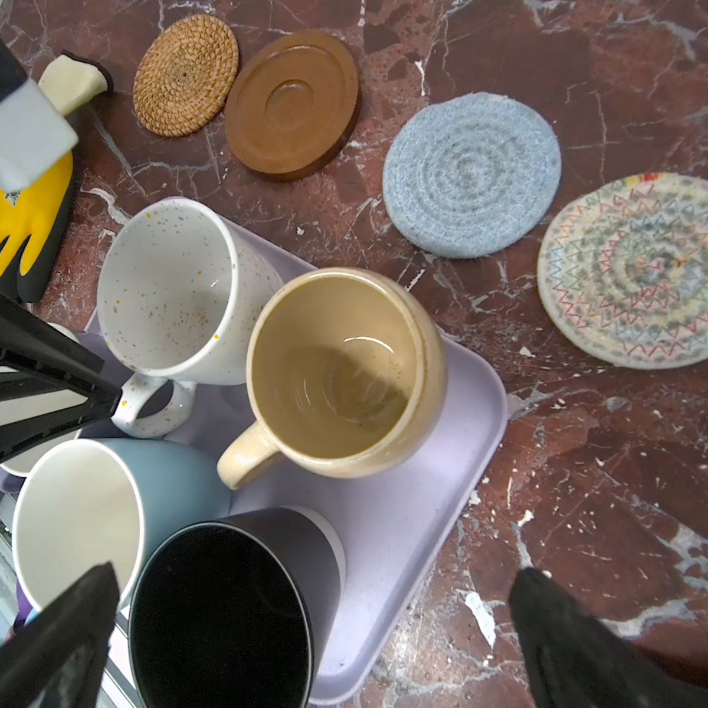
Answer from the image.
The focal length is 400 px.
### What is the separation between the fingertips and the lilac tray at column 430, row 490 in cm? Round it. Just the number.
17

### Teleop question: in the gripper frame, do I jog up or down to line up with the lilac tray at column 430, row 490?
down

